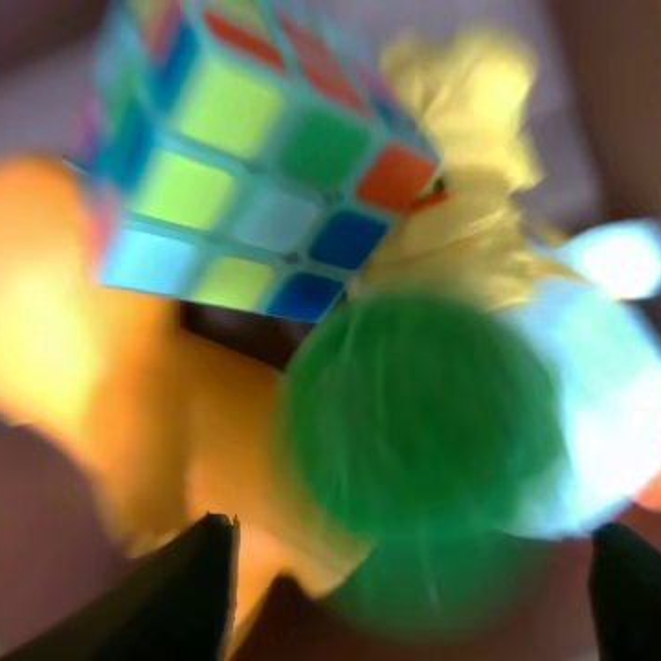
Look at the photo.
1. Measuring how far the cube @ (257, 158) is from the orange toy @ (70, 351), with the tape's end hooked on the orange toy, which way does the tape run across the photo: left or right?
right
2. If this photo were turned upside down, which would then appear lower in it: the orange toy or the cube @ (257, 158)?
the cube
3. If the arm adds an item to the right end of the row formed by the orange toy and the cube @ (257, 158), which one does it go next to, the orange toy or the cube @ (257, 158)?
the cube
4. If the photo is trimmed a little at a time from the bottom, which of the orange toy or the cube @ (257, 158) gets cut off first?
the orange toy
